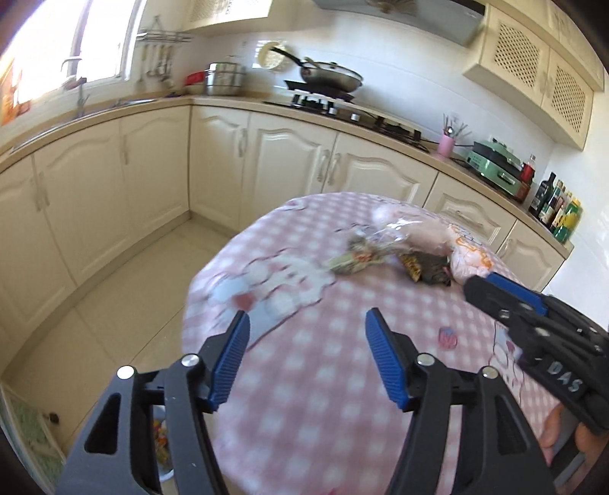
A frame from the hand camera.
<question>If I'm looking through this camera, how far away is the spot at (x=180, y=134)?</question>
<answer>0.992 metres</answer>
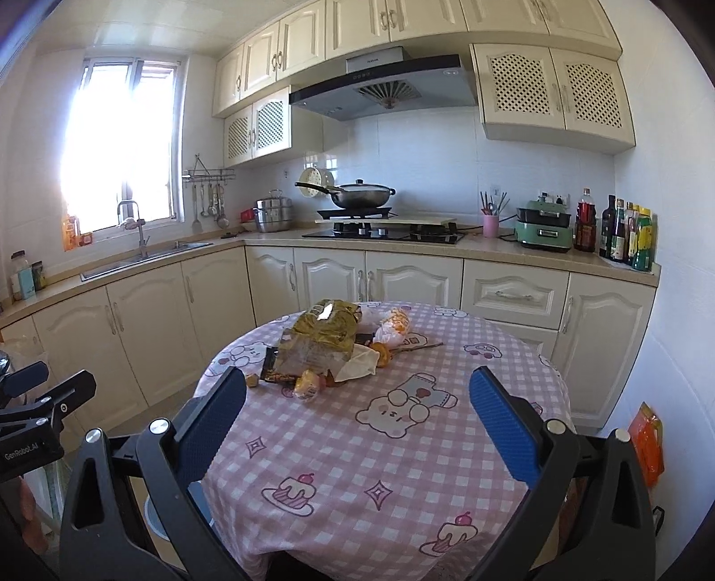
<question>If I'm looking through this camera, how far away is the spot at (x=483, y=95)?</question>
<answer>0.892 metres</answer>
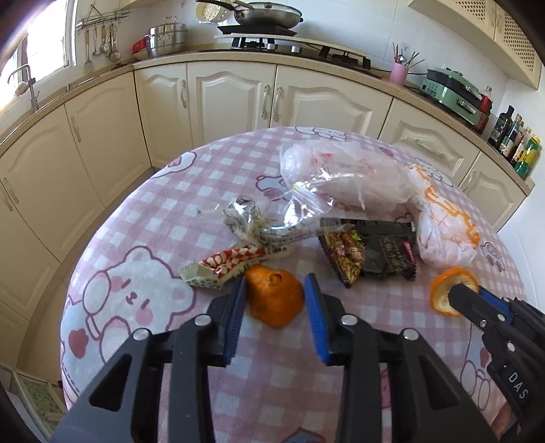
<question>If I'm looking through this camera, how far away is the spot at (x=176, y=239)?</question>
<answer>0.142 metres</answer>
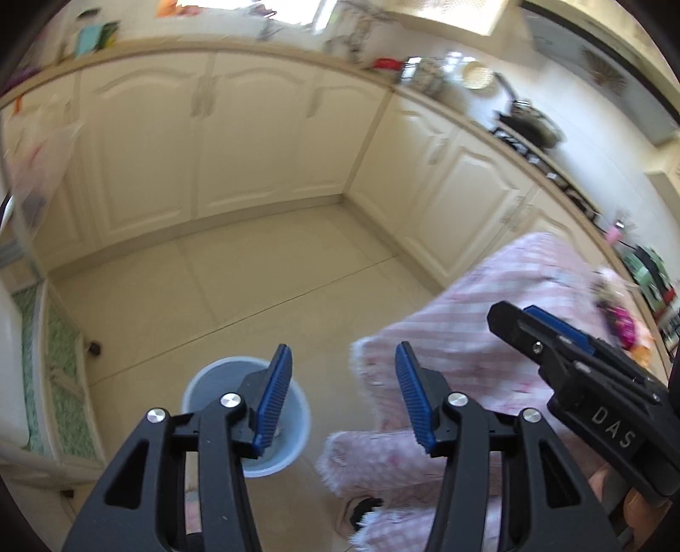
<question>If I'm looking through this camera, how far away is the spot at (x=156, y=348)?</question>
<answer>0.644 metres</answer>
